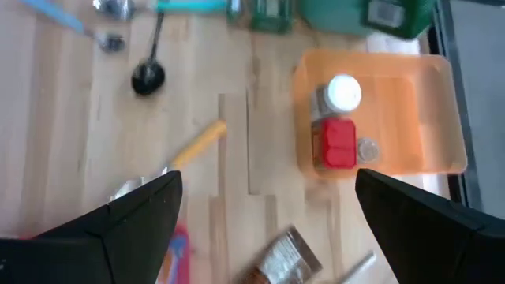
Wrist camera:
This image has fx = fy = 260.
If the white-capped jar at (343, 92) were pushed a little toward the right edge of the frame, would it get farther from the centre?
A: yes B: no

A: yes

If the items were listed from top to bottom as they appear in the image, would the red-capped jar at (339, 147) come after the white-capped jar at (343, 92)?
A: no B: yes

B: yes

